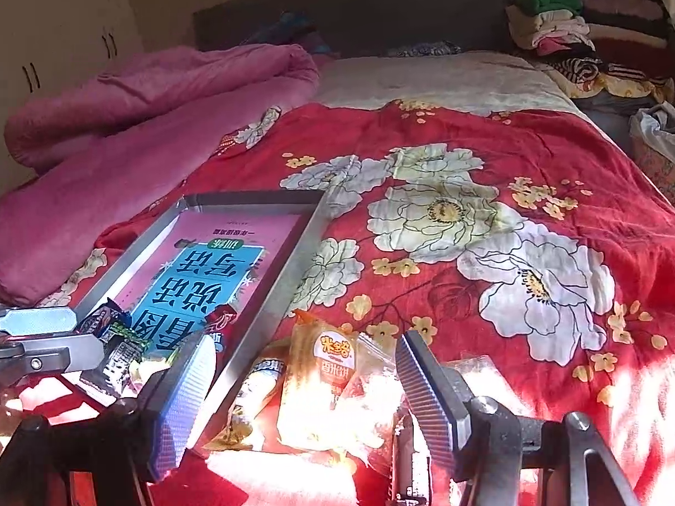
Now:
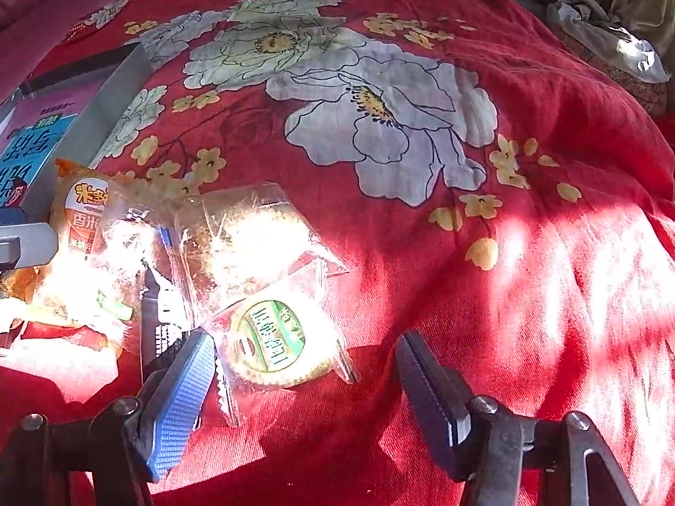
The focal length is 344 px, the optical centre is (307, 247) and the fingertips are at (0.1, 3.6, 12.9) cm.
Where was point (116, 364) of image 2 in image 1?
[352, 479]
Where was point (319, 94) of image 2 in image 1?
[499, 277]
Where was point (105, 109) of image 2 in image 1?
[303, 254]
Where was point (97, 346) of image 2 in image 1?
[328, 463]
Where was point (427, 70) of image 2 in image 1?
[570, 253]
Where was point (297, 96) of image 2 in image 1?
[484, 277]
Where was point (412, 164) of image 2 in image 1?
[562, 334]
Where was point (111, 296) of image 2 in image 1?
[368, 430]
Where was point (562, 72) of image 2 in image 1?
[658, 235]
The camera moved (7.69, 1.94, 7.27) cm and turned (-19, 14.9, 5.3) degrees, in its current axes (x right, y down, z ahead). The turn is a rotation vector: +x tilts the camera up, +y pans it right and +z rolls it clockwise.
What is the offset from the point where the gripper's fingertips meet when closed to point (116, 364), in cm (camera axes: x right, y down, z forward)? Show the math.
Same point in image 1: (352, 479)
Lens distortion: too large to triangulate
Estimated depth ≈ 13.7 cm
Right of the camera ≈ -9.0 cm
Down from the camera ≈ 5.5 cm
Offset = (right, down, depth) − fingertips = (-9.0, 5.5, 13.7) − (0.1, 3.6, 12.9) = (-9.1, 1.9, 0.8) cm
Between the fingers? no
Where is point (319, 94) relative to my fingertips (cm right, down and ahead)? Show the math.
Same point in image 1: (499, 277)
Lens distortion: too large to triangulate
Estimated depth ≈ 19.5 cm
Right of the camera ≈ 0.7 cm
Down from the camera ≈ -9.3 cm
Offset = (right, down, depth) − fingertips = (0.7, -9.3, 19.5) − (0.1, 3.6, 12.9) = (0.6, -12.9, 6.6) cm
Between the fingers? no
